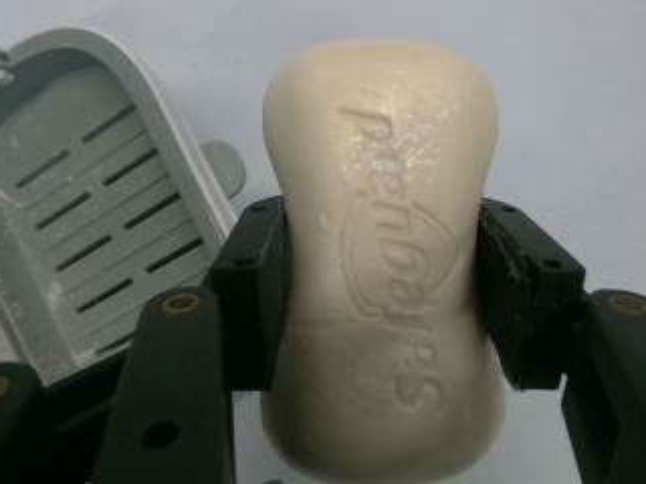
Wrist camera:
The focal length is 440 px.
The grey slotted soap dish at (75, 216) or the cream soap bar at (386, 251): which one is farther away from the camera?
grey slotted soap dish
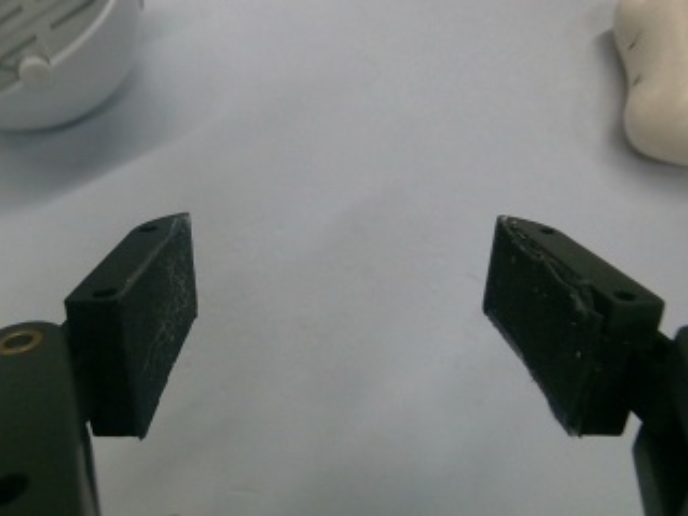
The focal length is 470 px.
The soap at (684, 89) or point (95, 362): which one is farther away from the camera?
soap at (684, 89)
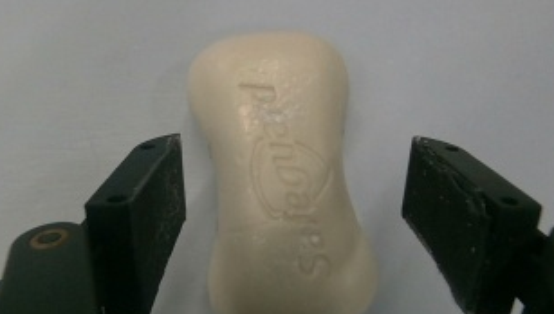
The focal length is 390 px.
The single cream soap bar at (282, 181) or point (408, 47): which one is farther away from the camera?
point (408, 47)
